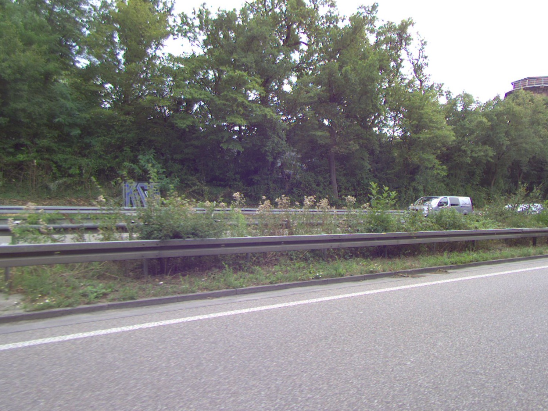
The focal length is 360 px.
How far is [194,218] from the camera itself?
6.68m

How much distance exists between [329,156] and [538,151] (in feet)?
113

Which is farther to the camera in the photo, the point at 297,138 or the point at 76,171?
the point at 297,138

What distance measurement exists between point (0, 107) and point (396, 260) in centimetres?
2126

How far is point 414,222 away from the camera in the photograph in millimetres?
9375

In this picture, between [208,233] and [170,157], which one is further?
[170,157]

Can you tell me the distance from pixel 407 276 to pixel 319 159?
25325mm

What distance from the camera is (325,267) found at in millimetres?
7390

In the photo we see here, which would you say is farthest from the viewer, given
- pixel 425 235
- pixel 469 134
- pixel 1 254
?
pixel 469 134

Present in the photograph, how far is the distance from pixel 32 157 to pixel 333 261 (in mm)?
18821

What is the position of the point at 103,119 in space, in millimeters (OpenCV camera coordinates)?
(-10430, -5073, 21980)

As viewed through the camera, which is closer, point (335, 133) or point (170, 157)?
point (170, 157)

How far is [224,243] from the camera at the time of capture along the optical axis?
22.0 feet

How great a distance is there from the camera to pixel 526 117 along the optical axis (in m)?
47.5

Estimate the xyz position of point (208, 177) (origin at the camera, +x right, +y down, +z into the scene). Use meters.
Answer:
(-4.92, -2.06, 27.15)

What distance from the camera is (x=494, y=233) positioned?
1159 cm

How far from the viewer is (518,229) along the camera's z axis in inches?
490

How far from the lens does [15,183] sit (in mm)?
19422

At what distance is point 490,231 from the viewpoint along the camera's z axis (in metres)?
11.4

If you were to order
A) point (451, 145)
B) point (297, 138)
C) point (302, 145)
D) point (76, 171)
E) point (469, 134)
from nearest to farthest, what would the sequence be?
1. point (76, 171)
2. point (297, 138)
3. point (302, 145)
4. point (469, 134)
5. point (451, 145)

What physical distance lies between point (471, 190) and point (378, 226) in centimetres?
3970

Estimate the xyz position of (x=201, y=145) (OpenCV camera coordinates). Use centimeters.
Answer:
(-502, -401, 2502)

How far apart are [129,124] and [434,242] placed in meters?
18.7
